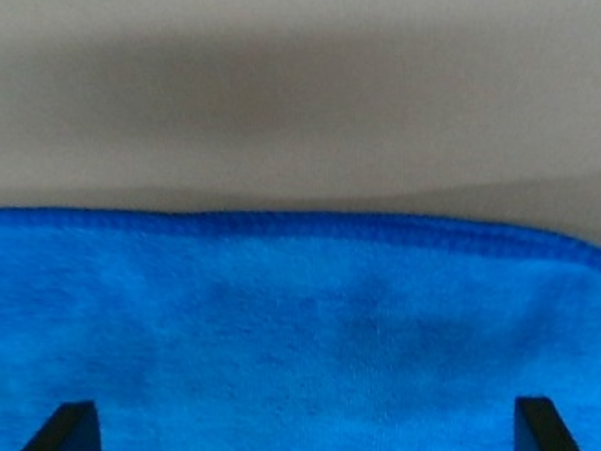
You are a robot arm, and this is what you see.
you're the gripper. is the towel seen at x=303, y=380 less than 2 centimetres from your fingertips? -> no
